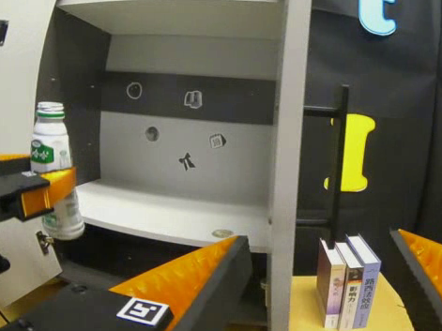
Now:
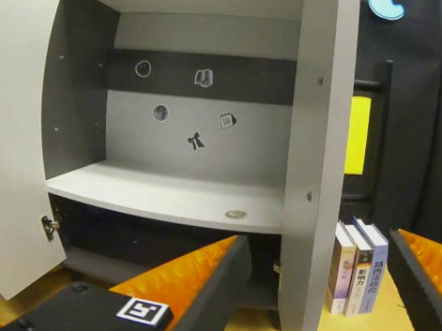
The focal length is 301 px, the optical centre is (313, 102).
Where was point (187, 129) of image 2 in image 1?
[178, 150]
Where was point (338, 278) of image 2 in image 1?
[329, 295]
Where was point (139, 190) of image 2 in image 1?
[129, 209]
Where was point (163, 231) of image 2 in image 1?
[155, 248]
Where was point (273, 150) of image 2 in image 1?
[264, 169]
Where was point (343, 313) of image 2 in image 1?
[337, 329]
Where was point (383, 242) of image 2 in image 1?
[374, 258]
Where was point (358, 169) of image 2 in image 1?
[357, 187]
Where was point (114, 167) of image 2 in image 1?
[107, 186]
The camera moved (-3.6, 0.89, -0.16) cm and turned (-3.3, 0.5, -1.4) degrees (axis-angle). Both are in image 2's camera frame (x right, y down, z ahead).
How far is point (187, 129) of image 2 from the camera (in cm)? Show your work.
Match in image 1: (178, 150)
Lens distortion: too large to triangulate
Depth ≈ 72.4 cm
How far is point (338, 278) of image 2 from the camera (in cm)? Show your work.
Match in image 1: (329, 295)
Lens distortion: too large to triangulate
Depth ≈ 56.9 cm
